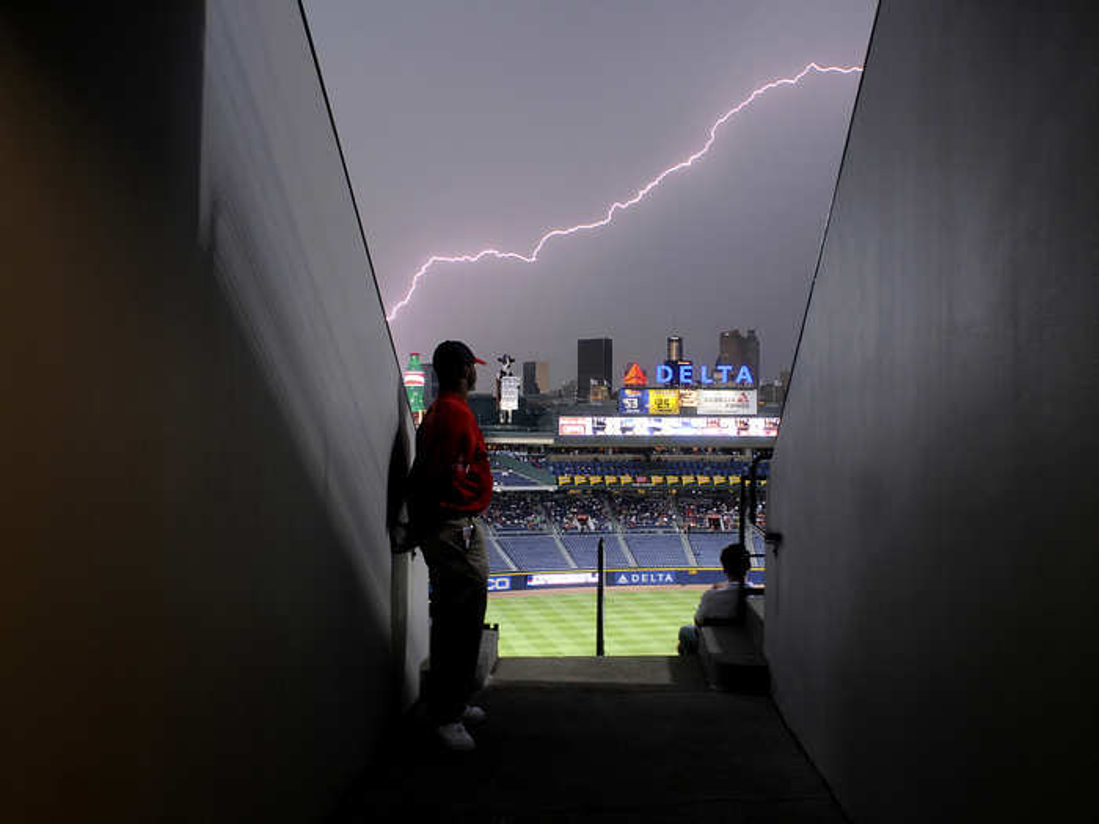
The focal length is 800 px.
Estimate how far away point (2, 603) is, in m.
2.83
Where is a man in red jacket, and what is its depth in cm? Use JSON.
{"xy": [452, 539], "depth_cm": 356.0}
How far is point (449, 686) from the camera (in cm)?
353.5
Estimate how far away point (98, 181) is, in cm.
291.2
